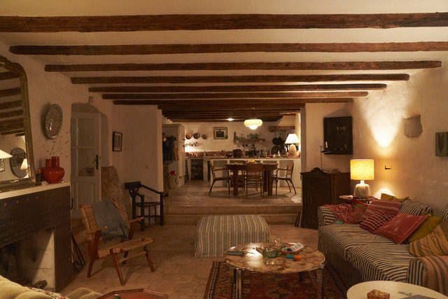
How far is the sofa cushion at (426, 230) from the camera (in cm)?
370.5
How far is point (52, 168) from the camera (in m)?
3.955
